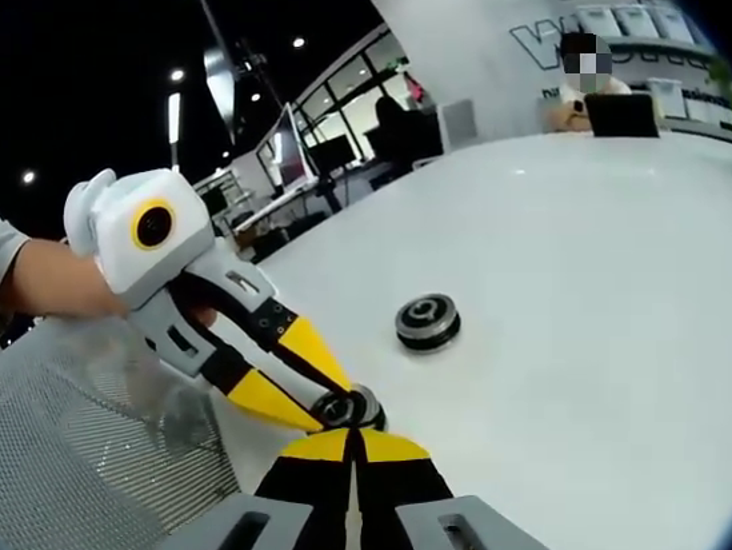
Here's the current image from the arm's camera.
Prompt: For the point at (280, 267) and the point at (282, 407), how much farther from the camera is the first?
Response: About 39.7 cm.

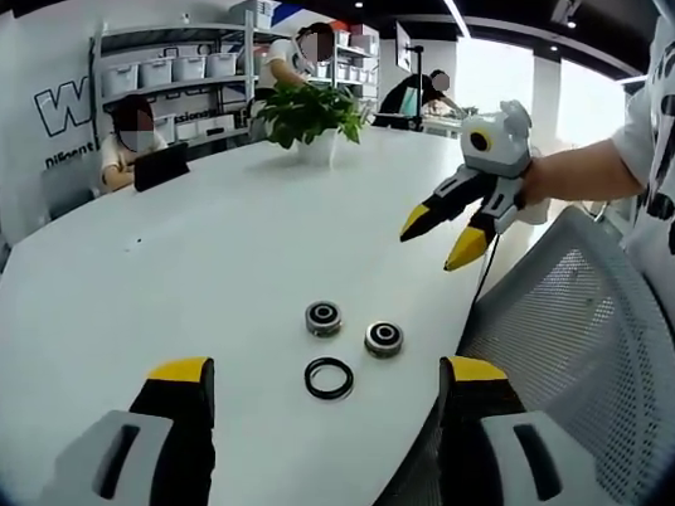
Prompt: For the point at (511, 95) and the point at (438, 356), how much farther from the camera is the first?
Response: About 334.4 cm.

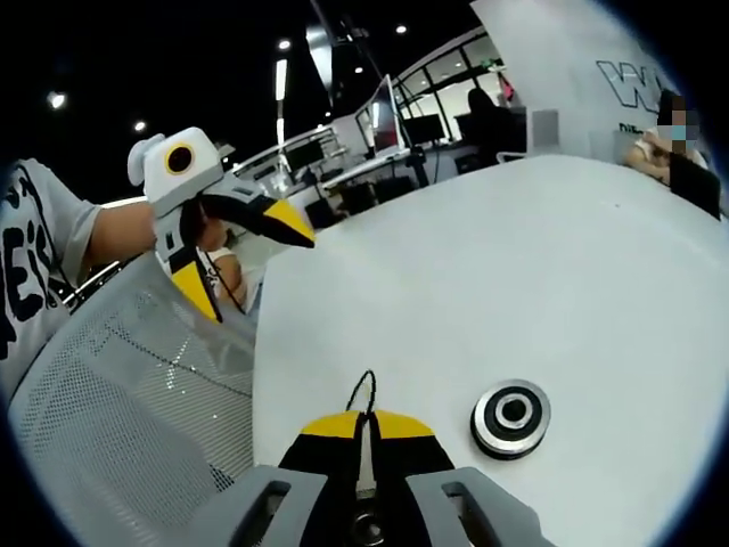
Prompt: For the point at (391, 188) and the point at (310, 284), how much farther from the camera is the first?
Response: About 198.8 cm.

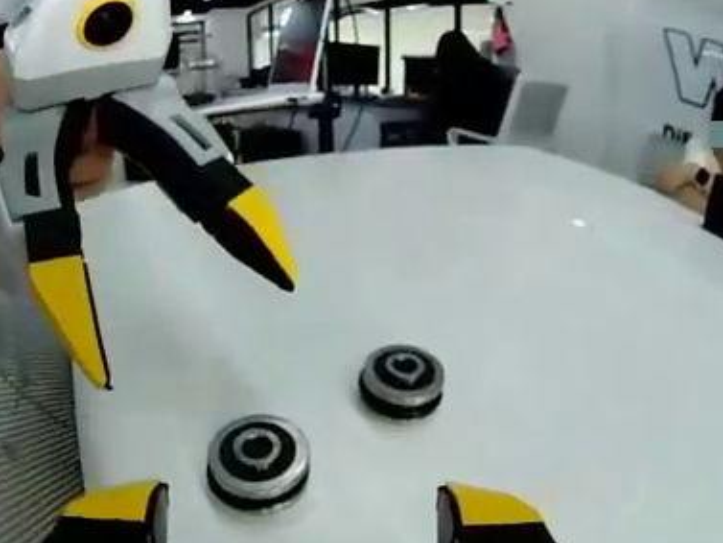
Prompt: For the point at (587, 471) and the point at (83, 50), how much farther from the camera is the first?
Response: About 4.5 cm.

